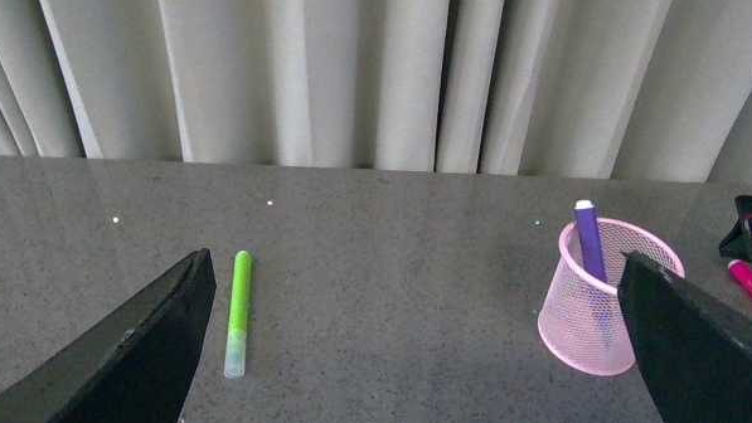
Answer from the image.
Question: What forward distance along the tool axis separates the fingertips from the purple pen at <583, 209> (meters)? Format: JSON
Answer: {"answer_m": 0.25}

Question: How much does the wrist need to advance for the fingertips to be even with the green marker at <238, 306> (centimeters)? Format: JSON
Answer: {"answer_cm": 24}

